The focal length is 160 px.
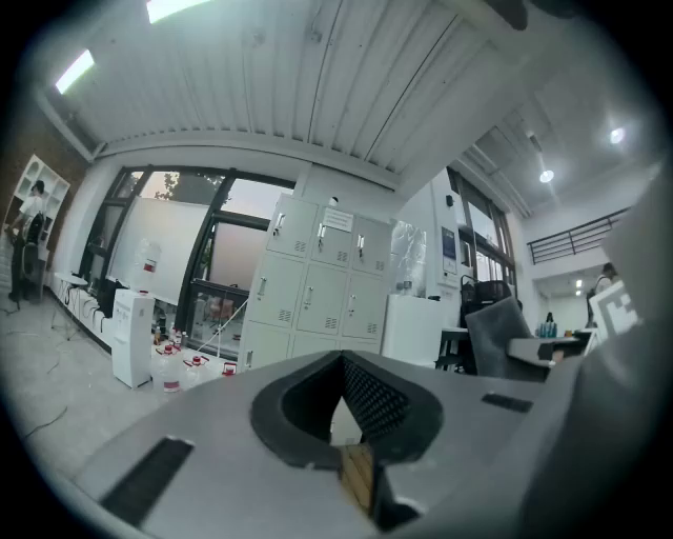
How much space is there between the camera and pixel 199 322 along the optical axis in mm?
1443

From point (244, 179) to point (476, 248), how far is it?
4359mm

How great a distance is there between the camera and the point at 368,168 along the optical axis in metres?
1.75

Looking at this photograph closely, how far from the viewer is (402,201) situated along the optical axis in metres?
1.93

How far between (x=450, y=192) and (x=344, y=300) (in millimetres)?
2868

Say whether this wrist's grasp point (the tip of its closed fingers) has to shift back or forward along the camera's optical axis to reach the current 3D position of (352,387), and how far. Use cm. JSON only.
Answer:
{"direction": "back", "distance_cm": 2.3}

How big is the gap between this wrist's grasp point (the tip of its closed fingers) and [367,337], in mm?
1017

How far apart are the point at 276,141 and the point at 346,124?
0.85m

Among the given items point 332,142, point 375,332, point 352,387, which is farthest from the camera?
point 332,142

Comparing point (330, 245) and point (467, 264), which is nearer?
point (330, 245)

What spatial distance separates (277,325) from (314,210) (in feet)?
2.70

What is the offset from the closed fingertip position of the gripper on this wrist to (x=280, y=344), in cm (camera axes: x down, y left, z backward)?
(39.5, 35.7, -76.5)

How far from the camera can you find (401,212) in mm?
1891

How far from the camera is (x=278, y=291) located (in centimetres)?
93.4

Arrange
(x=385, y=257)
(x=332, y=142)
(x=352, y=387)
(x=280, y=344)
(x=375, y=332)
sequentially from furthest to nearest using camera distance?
(x=332, y=142)
(x=385, y=257)
(x=375, y=332)
(x=280, y=344)
(x=352, y=387)

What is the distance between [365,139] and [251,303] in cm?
195.7

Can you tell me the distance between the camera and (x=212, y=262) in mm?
1570

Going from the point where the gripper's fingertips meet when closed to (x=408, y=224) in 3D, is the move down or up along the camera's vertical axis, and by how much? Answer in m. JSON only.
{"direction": "up", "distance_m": 0.482}

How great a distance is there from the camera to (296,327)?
92.0 cm

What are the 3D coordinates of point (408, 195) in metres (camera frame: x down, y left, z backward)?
(-0.975, -0.910, -1.840)

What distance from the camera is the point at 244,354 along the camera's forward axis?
805mm

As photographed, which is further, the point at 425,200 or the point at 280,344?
the point at 425,200

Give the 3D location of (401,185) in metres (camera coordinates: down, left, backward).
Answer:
(-1.059, -0.787, -1.765)

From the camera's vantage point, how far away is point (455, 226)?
2152mm

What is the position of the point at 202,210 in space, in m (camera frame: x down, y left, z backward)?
(-0.755, 1.689, -1.550)

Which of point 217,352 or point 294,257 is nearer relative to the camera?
point 294,257

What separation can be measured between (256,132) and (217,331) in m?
2.42
